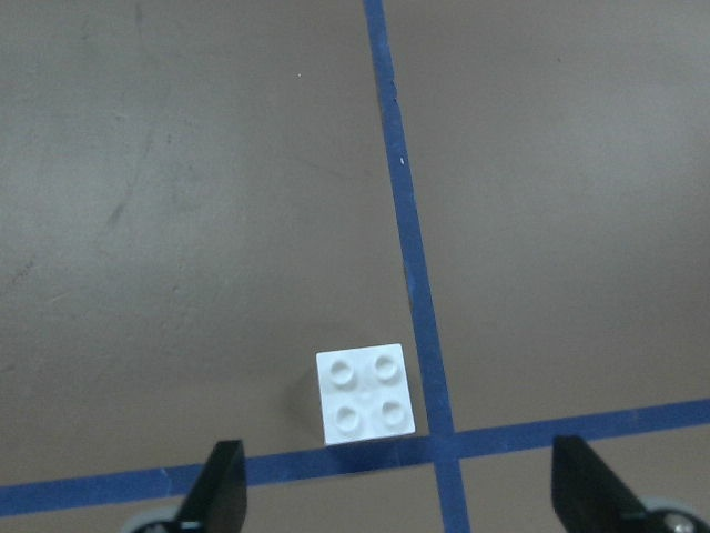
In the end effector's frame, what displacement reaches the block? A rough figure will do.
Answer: left 0.01 meters, up 0.01 meters and forward 0.02 meters
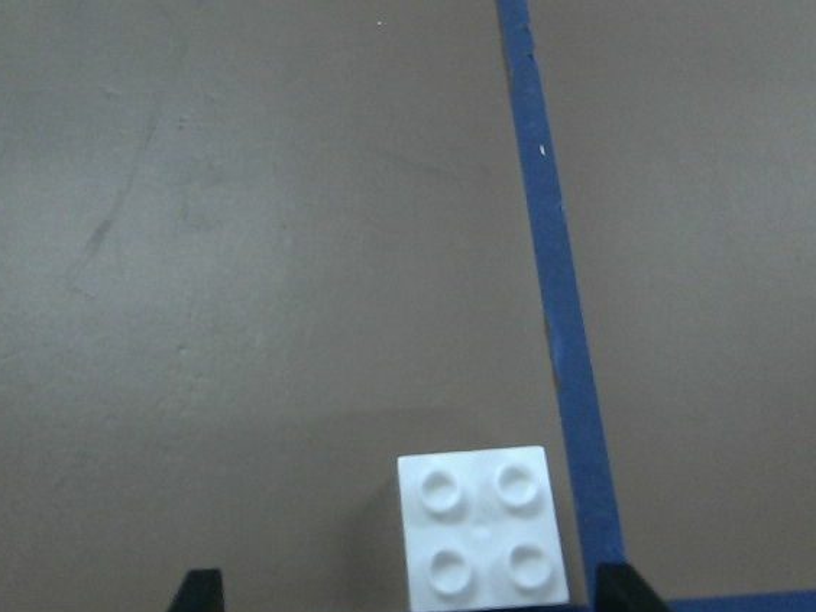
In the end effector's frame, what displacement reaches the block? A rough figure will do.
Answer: right 0.01 meters, up 0.02 meters and back 0.02 meters
